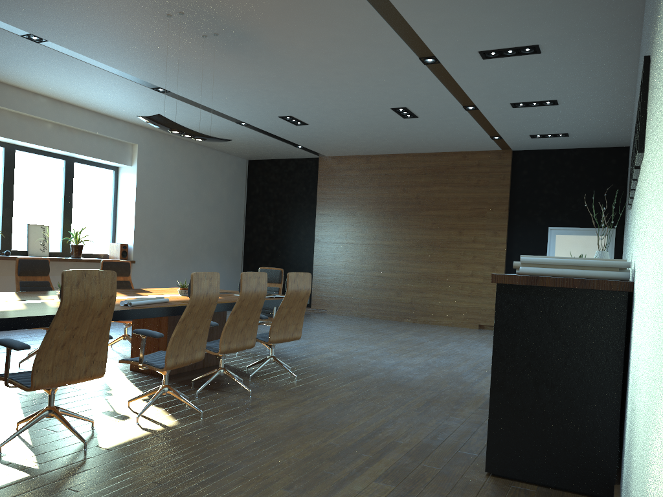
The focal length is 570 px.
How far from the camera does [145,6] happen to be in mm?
5777

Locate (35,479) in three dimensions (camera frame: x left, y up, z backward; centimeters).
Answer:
(158, -110, -307)

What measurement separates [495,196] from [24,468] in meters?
10.3

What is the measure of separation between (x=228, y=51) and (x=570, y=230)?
7569 mm

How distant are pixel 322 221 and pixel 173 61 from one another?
6.61 meters

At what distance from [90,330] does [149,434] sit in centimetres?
84

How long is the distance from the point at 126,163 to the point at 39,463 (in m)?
8.92

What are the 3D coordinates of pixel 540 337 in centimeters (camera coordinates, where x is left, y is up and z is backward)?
(-122, -37, -336)

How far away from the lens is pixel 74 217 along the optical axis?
35.1ft

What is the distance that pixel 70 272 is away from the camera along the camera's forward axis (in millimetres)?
3425

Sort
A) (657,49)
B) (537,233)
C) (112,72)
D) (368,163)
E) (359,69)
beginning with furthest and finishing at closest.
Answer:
(368,163) > (537,233) > (112,72) > (359,69) > (657,49)

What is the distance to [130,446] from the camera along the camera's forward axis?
367 centimetres

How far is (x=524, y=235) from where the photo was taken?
1163 centimetres

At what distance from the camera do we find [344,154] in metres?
13.2

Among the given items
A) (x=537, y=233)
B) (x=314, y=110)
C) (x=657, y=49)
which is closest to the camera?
(x=657, y=49)

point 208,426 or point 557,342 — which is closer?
point 557,342

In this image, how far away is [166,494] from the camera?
2.97 meters

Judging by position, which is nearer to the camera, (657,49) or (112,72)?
(657,49)

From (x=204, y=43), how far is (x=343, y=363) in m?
4.15

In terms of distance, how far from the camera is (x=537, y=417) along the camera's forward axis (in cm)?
337

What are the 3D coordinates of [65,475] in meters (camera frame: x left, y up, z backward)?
(1.46, -1.10, -3.16)

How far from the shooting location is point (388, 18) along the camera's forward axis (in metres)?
5.75

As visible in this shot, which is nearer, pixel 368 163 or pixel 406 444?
pixel 406 444
